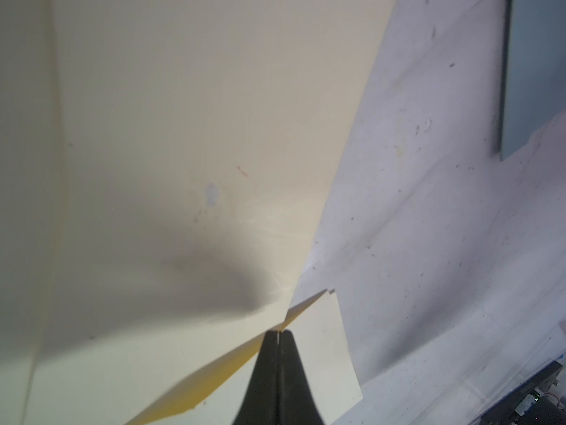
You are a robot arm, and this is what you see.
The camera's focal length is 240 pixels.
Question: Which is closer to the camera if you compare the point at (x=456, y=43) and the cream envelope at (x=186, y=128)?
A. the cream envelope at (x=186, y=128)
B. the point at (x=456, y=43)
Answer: A. the cream envelope at (x=186, y=128)

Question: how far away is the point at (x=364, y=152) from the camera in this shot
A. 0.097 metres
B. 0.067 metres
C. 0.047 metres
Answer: A. 0.097 metres

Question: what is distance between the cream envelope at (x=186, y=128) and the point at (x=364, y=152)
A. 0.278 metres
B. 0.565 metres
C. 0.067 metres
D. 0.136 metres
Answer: C. 0.067 metres

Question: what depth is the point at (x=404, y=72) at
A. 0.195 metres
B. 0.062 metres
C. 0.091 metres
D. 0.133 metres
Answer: C. 0.091 metres

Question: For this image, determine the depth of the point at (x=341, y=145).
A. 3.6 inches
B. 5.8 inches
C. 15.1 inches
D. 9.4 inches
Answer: A. 3.6 inches

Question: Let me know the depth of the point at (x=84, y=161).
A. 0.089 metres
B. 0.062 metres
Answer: B. 0.062 metres

